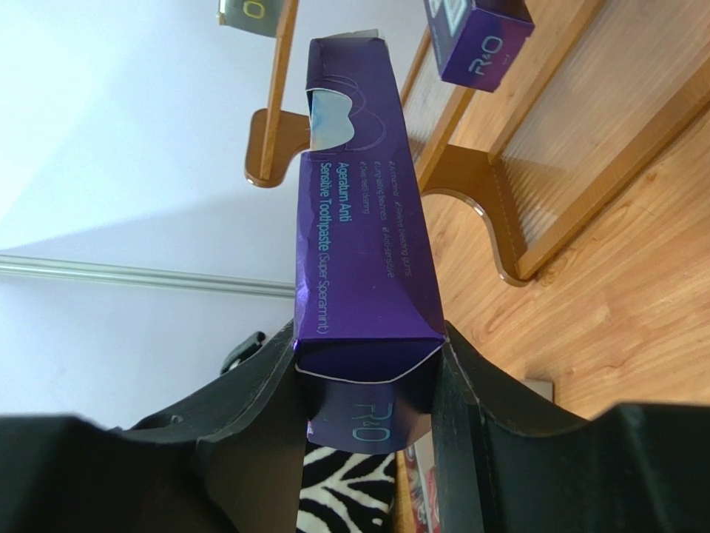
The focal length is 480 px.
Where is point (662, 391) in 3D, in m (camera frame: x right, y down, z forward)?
(0.218, 0.088, 0.329)

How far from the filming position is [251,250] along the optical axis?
1078 millimetres

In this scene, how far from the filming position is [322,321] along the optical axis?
0.115 meters

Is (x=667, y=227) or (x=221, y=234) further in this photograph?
(x=221, y=234)

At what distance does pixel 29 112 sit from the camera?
0.742m

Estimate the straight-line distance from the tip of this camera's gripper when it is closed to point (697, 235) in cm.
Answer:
28.3

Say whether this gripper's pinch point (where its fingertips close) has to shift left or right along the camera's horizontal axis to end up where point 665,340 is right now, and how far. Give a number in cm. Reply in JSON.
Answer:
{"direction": "right", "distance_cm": 21.7}

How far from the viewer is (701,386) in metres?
0.298

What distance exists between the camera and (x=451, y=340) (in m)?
0.113

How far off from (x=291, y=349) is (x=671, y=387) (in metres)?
0.321

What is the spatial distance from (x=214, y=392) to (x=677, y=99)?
37.0 centimetres

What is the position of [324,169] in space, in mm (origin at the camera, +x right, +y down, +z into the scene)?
(-10, -31, 154)

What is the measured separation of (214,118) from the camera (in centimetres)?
75.2

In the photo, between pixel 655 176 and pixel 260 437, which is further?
pixel 655 176

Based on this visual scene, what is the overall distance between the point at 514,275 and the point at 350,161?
1.222 feet

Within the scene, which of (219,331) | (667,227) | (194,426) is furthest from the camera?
(219,331)

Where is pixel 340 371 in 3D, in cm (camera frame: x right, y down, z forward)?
(-0.3, 2.6, 11.7)

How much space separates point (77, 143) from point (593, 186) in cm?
78.5

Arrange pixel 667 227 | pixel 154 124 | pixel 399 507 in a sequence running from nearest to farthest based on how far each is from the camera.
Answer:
pixel 667 227
pixel 154 124
pixel 399 507

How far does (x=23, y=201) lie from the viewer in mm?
928

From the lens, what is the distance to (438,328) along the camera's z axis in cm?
11.3

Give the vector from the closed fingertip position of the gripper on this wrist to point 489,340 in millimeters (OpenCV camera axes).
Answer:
(162, 75, 436)

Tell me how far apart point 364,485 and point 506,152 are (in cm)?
62.4

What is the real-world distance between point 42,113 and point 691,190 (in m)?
0.849

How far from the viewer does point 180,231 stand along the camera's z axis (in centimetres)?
101.3

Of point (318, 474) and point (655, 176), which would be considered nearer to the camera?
point (655, 176)

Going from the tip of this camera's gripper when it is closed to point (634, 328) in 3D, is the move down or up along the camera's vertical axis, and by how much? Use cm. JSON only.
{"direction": "down", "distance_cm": 3.1}
